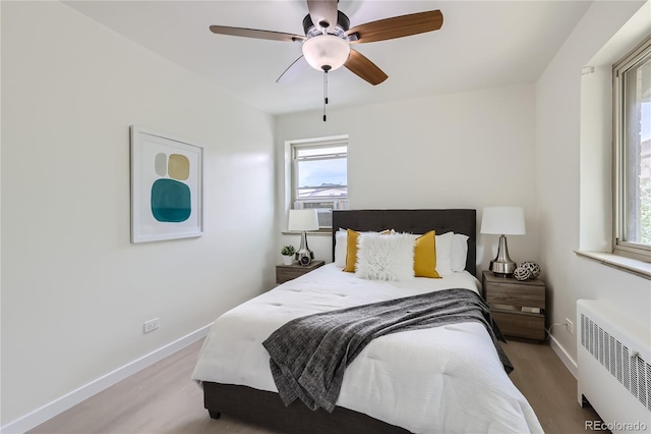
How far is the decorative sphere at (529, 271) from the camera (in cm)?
279.3
